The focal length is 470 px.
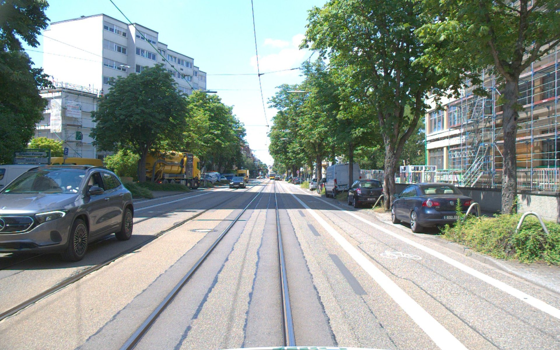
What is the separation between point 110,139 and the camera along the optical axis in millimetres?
40596

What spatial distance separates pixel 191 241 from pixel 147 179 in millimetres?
36495

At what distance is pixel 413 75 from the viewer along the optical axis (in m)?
22.1

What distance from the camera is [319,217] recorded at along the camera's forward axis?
1768 centimetres

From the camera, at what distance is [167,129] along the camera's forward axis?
44805mm

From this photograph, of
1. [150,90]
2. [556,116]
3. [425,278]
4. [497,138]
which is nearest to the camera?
[425,278]

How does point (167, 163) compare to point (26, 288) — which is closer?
point (26, 288)

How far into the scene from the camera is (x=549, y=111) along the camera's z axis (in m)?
30.9

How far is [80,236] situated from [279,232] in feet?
19.5

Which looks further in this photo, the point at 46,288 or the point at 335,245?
the point at 335,245

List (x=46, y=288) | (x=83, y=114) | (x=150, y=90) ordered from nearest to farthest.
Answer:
(x=46, y=288), (x=150, y=90), (x=83, y=114)

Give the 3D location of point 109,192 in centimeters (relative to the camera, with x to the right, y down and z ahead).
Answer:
(-365, 41, 981)

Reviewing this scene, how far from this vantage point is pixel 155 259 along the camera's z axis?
336 inches

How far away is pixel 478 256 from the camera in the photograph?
960 centimetres

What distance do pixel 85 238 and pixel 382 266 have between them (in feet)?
17.5

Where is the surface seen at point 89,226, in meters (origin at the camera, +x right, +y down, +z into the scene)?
(-3.57, 0.95, 8.61)

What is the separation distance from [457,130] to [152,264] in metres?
43.4

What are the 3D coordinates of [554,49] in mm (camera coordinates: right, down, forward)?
(5965, -2589, 10425)

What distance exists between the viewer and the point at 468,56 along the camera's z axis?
41.8 feet

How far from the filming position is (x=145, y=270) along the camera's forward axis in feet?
24.5

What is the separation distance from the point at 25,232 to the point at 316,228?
781 centimetres

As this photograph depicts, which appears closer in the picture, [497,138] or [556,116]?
[556,116]

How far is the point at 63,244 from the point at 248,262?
10.6 ft
